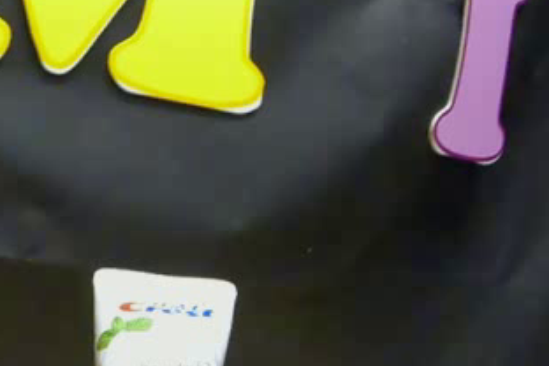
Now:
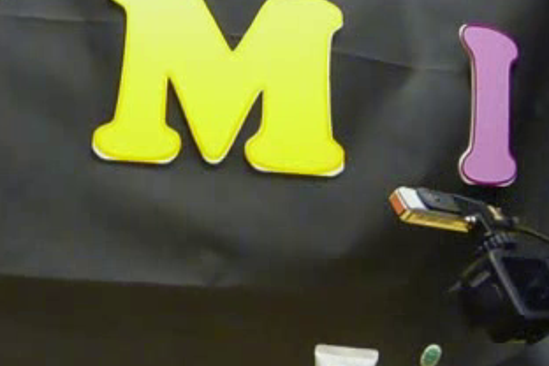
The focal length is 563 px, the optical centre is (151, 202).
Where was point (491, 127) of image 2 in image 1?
[481, 83]
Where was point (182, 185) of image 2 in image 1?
[3, 103]
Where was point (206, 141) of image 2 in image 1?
[51, 41]
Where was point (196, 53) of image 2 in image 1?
out of view
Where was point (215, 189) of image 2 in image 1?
[54, 113]
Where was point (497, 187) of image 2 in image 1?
[475, 164]
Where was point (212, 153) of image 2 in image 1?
[56, 59]
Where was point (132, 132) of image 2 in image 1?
out of view
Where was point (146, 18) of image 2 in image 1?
out of view
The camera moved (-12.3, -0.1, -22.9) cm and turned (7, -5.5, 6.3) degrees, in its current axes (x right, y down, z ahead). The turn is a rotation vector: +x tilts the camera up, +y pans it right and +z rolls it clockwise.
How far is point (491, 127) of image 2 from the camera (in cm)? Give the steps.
In image 1: (481, 83)
Lens distortion: too large to triangulate
Depth by eye ~ 75.2 cm
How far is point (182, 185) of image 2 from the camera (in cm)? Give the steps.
In image 1: (3, 103)
Lens distortion: too large to triangulate
Depth by eye ~ 68.1 cm
